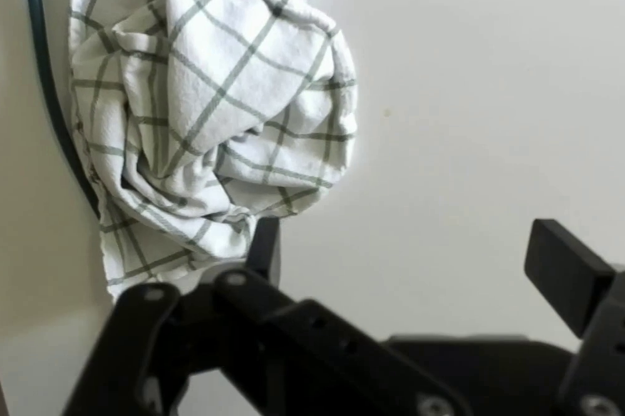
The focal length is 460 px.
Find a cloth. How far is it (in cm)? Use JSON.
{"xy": [212, 85], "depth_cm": 28.8}
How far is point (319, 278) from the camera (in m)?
0.362
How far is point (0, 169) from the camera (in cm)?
36.8
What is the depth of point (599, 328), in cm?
9.1
